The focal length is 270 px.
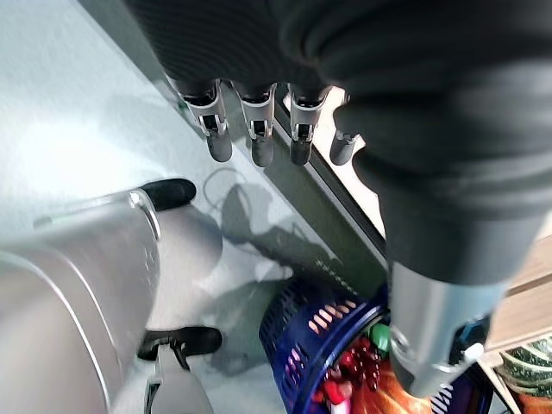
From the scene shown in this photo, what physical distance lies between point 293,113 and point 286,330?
48.4 centimetres

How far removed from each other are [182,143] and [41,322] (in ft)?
1.846

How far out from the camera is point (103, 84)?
560 millimetres

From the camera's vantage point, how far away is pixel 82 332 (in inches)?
5.50

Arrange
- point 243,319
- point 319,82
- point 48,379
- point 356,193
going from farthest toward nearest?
point 243,319
point 356,193
point 48,379
point 319,82

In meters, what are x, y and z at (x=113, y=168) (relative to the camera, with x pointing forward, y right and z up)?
(0.584, -0.361, 0.121)

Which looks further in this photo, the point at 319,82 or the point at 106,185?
the point at 106,185

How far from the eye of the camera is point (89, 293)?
0.147 m

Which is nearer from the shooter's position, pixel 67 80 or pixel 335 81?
pixel 335 81

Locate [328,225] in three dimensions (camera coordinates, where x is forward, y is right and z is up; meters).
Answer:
(0.775, 0.136, -0.003)

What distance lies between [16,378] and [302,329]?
1.477ft

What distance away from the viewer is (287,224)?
731 mm

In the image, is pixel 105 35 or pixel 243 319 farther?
pixel 243 319

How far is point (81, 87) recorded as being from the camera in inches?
21.57

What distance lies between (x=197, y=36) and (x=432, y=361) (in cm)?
11.4

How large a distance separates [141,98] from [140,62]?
2.89 inches

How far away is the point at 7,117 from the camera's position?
51.7 cm

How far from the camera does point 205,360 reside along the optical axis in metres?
0.703

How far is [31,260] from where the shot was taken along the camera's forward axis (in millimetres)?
138

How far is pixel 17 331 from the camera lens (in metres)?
0.110

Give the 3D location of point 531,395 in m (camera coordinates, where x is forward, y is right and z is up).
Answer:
(0.485, 0.458, -0.312)

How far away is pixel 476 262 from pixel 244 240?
2.134 ft

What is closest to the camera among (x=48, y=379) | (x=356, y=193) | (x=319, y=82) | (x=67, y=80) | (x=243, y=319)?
(x=319, y=82)
